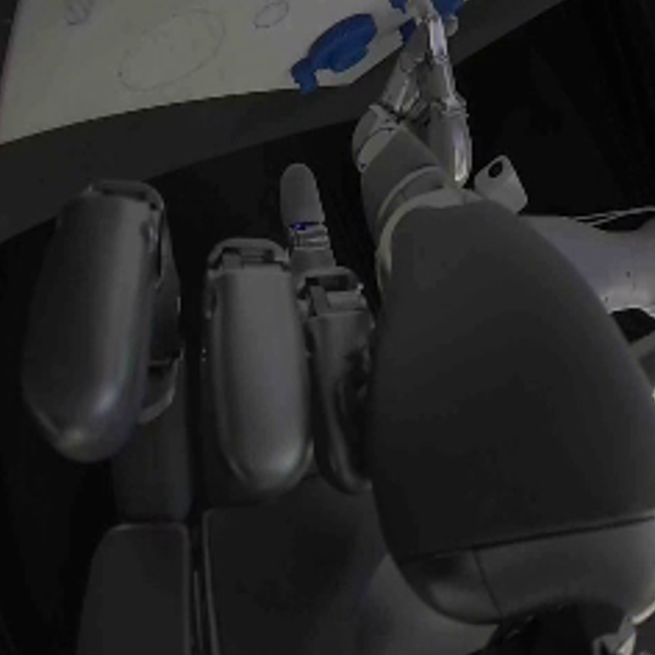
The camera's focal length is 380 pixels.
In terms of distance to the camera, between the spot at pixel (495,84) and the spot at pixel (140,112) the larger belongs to the spot at pixel (495,84).
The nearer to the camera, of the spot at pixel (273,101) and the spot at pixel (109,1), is the spot at pixel (109,1).
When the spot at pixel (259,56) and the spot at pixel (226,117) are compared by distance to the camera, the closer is the spot at pixel (259,56).
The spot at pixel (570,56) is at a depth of 0.91 meters.
